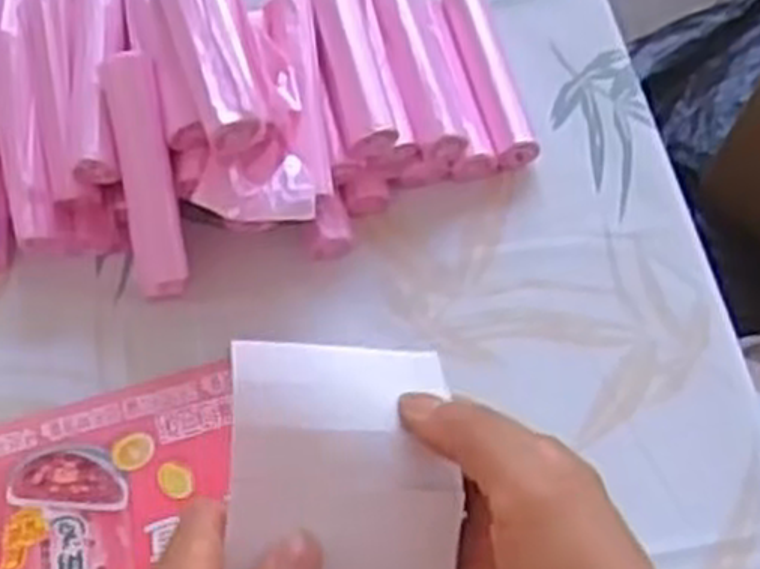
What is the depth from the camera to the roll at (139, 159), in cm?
63.4
